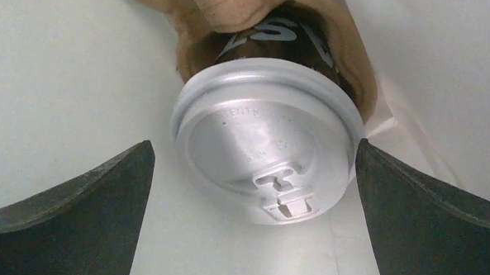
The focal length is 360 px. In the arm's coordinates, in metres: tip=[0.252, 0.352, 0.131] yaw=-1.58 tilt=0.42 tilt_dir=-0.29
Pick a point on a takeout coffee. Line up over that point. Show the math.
Takeout coffee: at (268, 146)
Going straight down, the gripper lands at: (252, 141)
Error right in the picture ≈ 0.007 m
Error up in the picture ≈ -0.003 m
Picture right, in the arm's axes = (cos(yaw), sin(yaw)) = (cos(-1.58), sin(-1.58)) = (-0.009, -1.000)
Picture up, in the arm's axes = (-sin(yaw), cos(yaw)) = (1.000, -0.009)
Move = error right · picture right + error up · picture up = 0.007 · (-0.009, -1.000) + (-0.003) · (1.000, -0.009) = (-0.003, -0.007) m
Target = tip + move = (0.252, 0.352) + (-0.003, -0.007) = (0.249, 0.345) m
Length of the move = √((-0.003)² + (-0.007)²) = 0.008 m
Lined up to begin with (within 0.02 m)? 0.008 < 0.02, so yes
